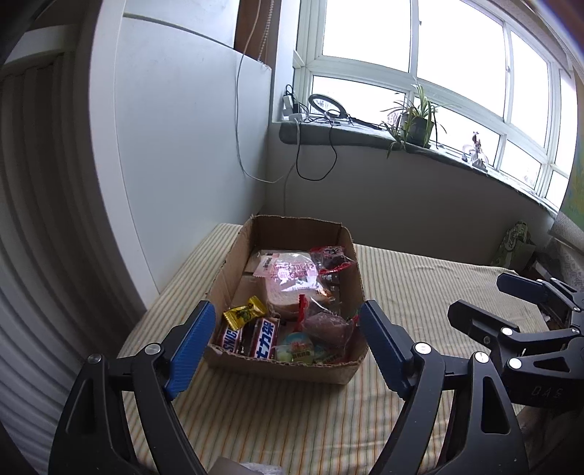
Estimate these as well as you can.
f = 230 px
Depth estimate for point (420, 82), please.
(A) 28 inches (B) 39 inches
Answer: B
Depth to point (346, 200), please.
(A) 52 inches (B) 31 inches
Answer: B
camera to point (236, 354) distance pls
(A) 3 inches (B) 7 inches (C) 1 inch (D) 2 inches
Answer: B
For this image, determine the depth of point (231, 278).
(A) 12 inches (B) 54 inches (C) 20 inches (D) 33 inches
Answer: A
6 inches — is point (251, 318) closer than that to the camera?
(A) No (B) Yes
Answer: A
Find the depth of point (145, 155).
(A) 9 inches (B) 4 inches (C) 14 inches (D) 6 inches
Answer: A
Find the distance between point (145, 155) and point (211, 82).
(A) 8 inches (B) 25 inches (C) 14 inches (D) 5 inches
Answer: A
Tell me how far into the scene point (211, 82) sits, measured from the camera.
(A) 9 inches (B) 12 inches
Answer: B
